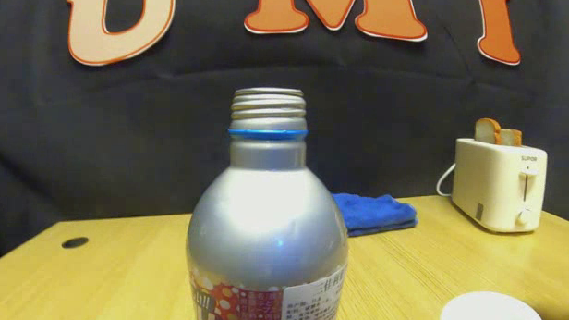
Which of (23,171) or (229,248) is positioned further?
(23,171)

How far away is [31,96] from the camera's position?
1.716 ft

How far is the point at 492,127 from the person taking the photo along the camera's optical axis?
53.6 cm

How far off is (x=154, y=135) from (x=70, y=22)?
409 millimetres

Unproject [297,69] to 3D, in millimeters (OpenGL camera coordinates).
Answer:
(30, 208, -576)

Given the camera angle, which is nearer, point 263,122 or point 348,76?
point 263,122

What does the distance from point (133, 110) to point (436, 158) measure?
2.285 feet

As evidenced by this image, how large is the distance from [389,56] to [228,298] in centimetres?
64.0

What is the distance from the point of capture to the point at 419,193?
68.5 centimetres

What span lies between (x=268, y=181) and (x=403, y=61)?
2.040 ft

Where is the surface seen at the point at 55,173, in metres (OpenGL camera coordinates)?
(-0.553, -0.010, -0.567)

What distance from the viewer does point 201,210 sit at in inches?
3.99

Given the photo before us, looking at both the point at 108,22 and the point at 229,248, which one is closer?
the point at 229,248

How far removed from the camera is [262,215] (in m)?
0.09

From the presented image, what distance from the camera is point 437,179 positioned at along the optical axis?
679 millimetres

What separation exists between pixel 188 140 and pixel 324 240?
1.794 feet

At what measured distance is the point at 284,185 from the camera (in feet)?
0.33

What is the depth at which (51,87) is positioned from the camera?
1.722ft

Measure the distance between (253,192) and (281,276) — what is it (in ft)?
0.11

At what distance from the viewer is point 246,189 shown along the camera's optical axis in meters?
0.10

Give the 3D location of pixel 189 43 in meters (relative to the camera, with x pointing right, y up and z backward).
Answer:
(-0.181, 0.277, -0.539)
